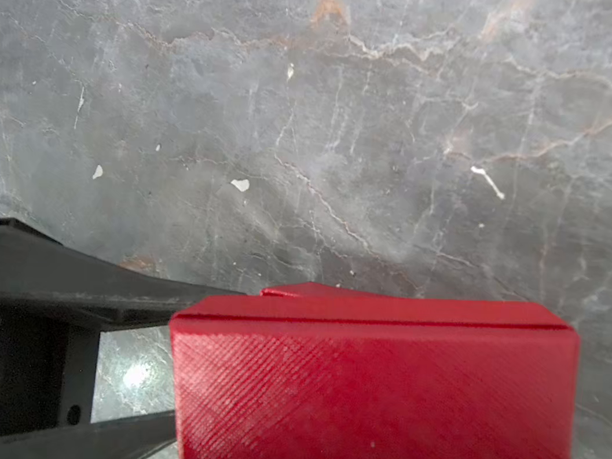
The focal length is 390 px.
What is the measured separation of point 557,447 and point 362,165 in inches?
4.57

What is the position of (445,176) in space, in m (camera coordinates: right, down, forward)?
(0.053, -0.019, 0.140)

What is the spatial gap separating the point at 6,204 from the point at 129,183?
0.146 meters

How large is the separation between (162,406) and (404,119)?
19.1 cm

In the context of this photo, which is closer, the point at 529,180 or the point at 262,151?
the point at 529,180

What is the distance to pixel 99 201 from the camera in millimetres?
264

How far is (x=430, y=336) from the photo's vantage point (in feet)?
0.242

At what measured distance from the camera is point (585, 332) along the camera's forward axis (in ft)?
0.363

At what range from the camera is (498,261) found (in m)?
0.128

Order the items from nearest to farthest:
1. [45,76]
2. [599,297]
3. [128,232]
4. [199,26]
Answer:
[599,297] → [199,26] → [128,232] → [45,76]

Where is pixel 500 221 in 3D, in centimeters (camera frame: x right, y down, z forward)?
(6.9, -0.3, 12.8)

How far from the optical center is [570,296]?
114mm

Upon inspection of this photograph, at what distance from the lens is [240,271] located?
0.644 feet

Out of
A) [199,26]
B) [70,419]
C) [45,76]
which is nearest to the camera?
[70,419]

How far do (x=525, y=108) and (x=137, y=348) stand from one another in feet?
0.753

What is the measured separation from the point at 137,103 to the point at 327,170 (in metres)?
0.135

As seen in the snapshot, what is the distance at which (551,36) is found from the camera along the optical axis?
0.122m

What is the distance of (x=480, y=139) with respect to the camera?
0.133 metres

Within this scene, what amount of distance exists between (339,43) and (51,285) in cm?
13.3

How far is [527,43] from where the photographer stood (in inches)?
4.97

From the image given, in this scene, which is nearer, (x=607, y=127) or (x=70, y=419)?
(x=607, y=127)

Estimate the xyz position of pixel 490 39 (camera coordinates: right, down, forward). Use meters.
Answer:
(0.066, -0.063, 0.133)

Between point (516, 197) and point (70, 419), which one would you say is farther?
point (70, 419)
